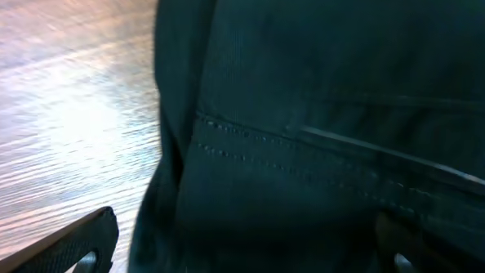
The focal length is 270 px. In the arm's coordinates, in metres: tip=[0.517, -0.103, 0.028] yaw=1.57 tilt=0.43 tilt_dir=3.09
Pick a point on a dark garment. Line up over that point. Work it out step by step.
Dark garment: at (363, 60)
Where the gripper would land: (243, 197)
Offset right in the picture: about 0.057 m
Offset up in the picture: about 0.065 m
Picture right, in the arm's axes = (cos(yaw), sin(yaw)) = (cos(1.57), sin(1.57)) = (0.001, 1.000)
Picture up, in the arm's axes = (-sin(yaw), cos(yaw)) = (-1.000, 0.001)
Move = offset right * picture right + offset up * picture up = 0.057 * (0.001, 1.000) + 0.065 * (-1.000, 0.001) = (-0.065, 0.057) m
Target = tip + move = (0.517, -0.103) + (-0.065, 0.057) = (0.452, -0.046) m
Distance to move = sqrt((-0.065)^2 + 0.057^2) = 0.086 m
Already lined up (within 0.02 m)? 0.086 >= 0.02, so no
